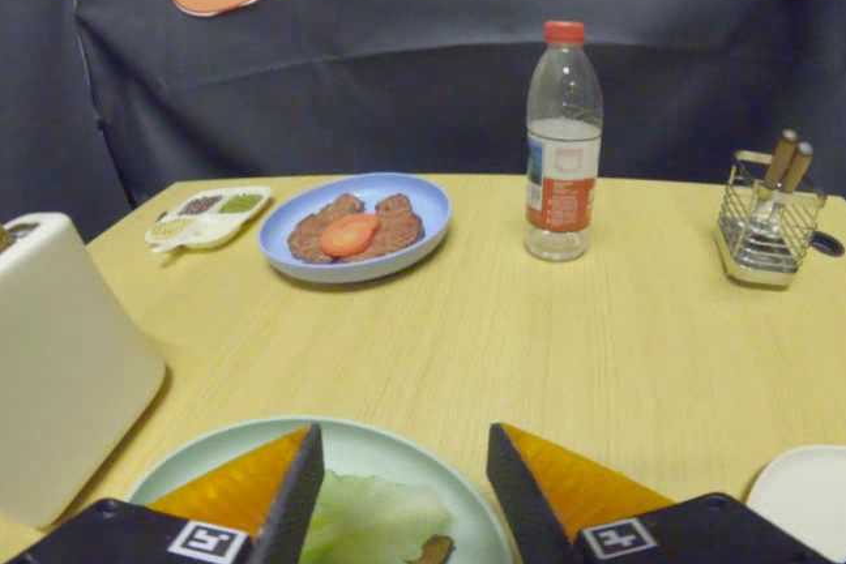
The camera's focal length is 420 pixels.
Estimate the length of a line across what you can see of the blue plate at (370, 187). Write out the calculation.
Actual size ≈ 20.7 cm
Opposite edges: (261, 248), (450, 210)
Apparent size = sqrt((450 - 261)^2 + (248 - 210)^2) = 193 px
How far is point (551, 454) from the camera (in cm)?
11.4
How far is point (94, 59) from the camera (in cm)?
65.4
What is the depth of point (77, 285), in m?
0.198
